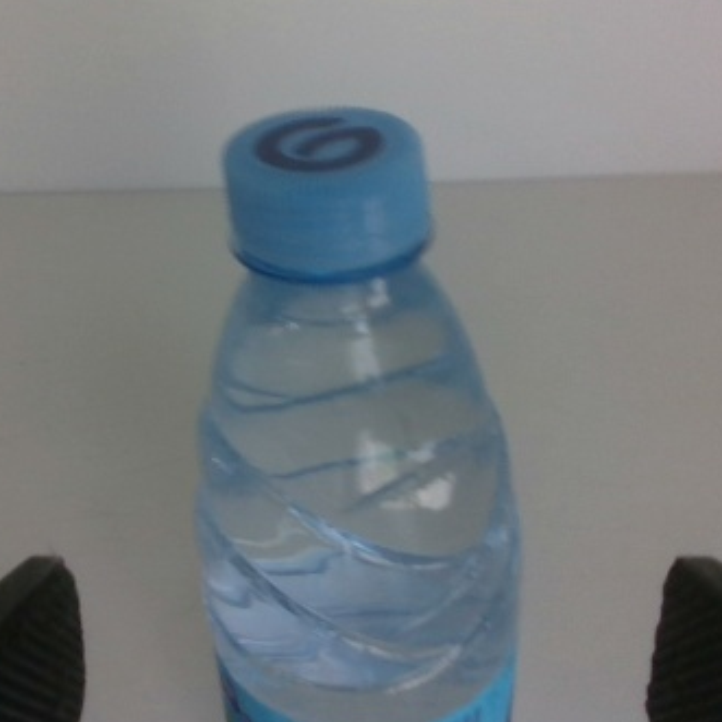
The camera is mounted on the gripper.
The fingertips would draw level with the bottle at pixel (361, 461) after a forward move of 1.8 in.
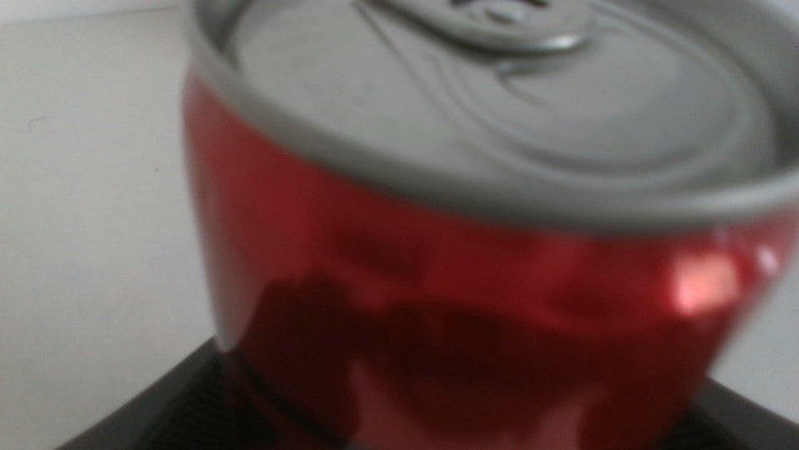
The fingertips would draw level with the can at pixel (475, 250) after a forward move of 6.5 in.
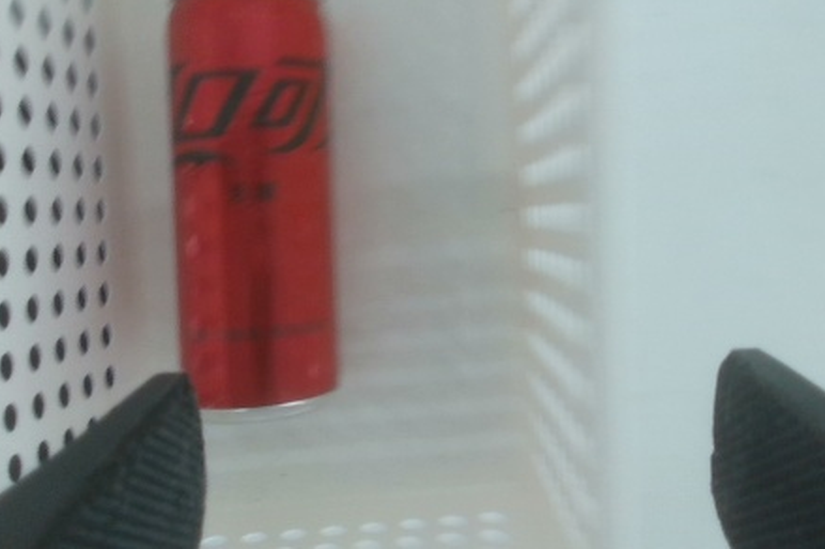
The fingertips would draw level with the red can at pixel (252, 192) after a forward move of 5.7 in.
